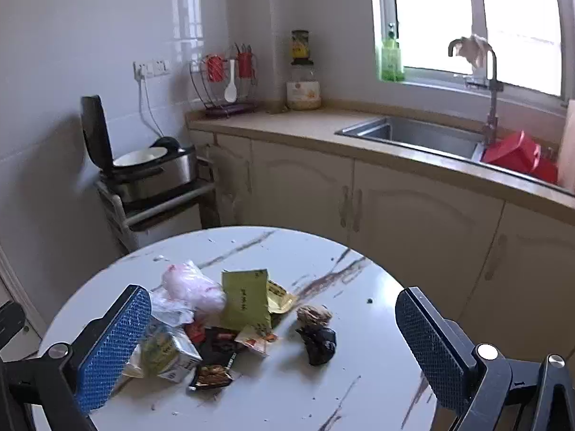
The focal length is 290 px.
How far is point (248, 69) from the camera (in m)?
1.37
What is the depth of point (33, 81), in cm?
83.0
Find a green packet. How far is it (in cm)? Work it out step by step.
Location: (246, 288)
Opposite edges: (242, 271), (245, 327)
Size in pixels = sqrt((245 - 242)^2 + (327 - 271)^2) = 56 px
Physical size ≈ 7.6 cm
Distance from the camera = focal length * physical size / size in pixels = 290 * 7.6 / 56 = 39.4 cm
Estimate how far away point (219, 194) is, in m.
1.31
